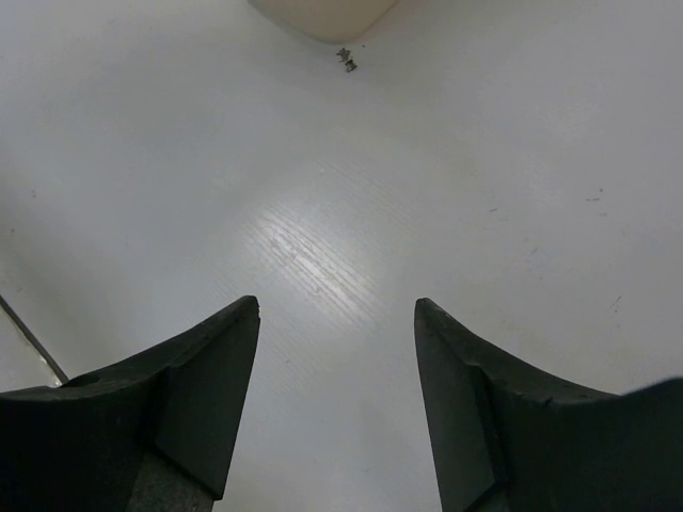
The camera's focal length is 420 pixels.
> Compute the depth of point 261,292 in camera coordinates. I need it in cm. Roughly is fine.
The camera sees point 261,292 at a depth of 35 cm.
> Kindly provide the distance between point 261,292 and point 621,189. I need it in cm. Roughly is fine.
The estimated distance from point 621,189 to point 261,292 is 31 cm.
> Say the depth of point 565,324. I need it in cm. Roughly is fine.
Point 565,324 is at a depth of 32 cm.
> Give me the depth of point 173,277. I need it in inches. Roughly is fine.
Point 173,277 is at a depth of 14 in.
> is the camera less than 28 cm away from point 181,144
no
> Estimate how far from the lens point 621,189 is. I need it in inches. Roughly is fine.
Measured from the camera, point 621,189 is 13 in away.
